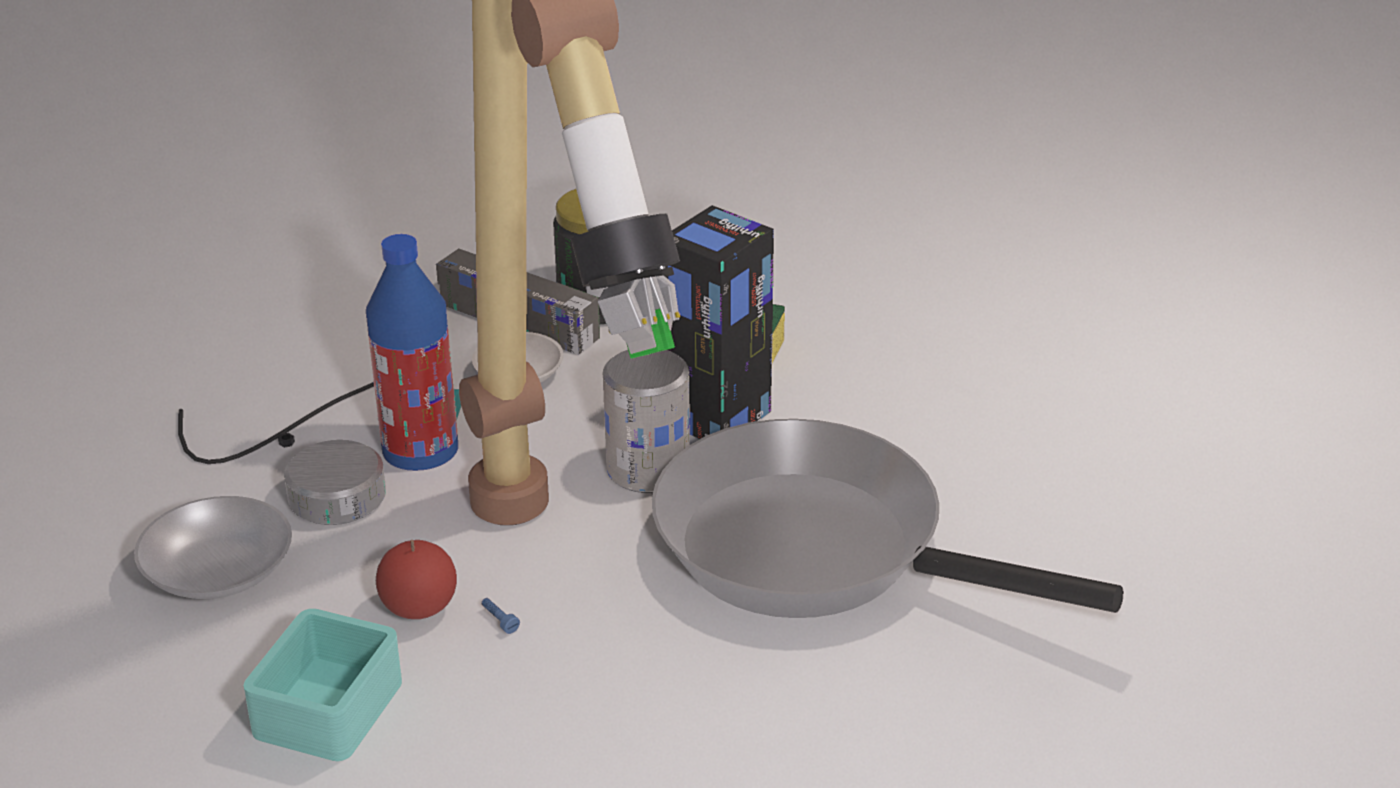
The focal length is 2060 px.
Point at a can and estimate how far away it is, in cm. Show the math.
Position in the image: (335, 482)
Opposite edges: (286, 489), (384, 475)
Apparent size = √((384 - 286)² + (489 - 475)²) = 99 px
Real size ≈ 8.4 cm
Depth = focal length × real size / apparent size = 2060 × 8.4 / 99 = 174.8 cm
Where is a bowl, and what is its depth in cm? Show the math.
Position in the image: (213, 546)
Opposite edges: (136, 563), (291, 532)
Apparent size = √((291 - 136)² + (563 - 532)²) = 158 px
Real size ≈ 12.7 cm
Depth = focal length × real size / apparent size = 2060 × 12.7 / 158 = 165.6 cm
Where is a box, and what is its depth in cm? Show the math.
Position in the image: (724, 318)
Opposite edges: (719, 208), (719, 430)
Apparent size = 430 - 208 = 222 px
Real size ≈ 19.8 cm
Depth = focal length × real size / apparent size = 2060 × 19.8 / 222 = 183.7 cm
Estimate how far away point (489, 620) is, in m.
1.665
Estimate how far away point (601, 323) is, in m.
2.025
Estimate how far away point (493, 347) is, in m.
1.665
